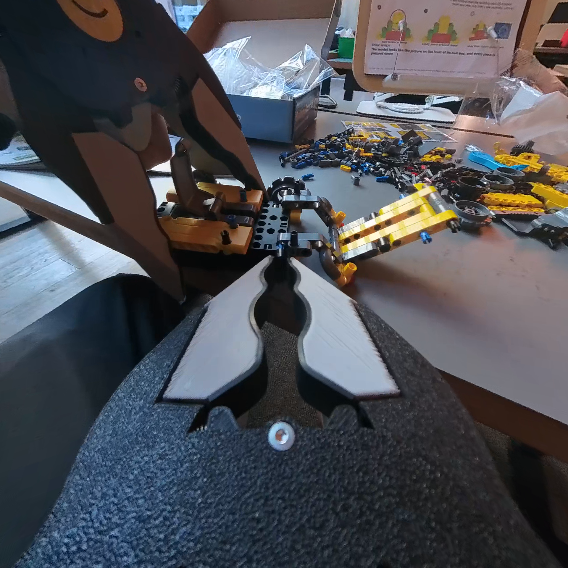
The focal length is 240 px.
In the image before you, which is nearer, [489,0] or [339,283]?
[339,283]

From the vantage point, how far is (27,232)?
1369mm

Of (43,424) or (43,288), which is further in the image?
(43,288)

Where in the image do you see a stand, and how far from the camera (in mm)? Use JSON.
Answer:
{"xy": [436, 37], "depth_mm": 448}

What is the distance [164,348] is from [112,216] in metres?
0.087

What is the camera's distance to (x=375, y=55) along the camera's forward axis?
456 mm

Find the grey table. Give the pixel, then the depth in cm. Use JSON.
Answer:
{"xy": [430, 322], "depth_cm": 15.2}

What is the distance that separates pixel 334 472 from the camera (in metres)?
0.046

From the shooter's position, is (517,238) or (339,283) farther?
(517,238)

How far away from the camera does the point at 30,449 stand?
164 mm

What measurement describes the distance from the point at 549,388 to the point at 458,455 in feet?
0.408

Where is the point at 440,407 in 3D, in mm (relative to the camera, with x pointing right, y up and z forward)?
(40, -32, 62)

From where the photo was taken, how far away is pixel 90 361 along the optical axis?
0.204 m

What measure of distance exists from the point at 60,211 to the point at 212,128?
7.90 inches

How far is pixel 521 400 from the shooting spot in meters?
0.119

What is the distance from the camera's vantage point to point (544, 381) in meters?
0.127

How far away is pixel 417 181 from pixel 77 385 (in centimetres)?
40.9

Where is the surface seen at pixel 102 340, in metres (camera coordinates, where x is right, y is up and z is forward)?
(-0.166, -0.052, 0.218)

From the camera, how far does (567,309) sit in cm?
16.2
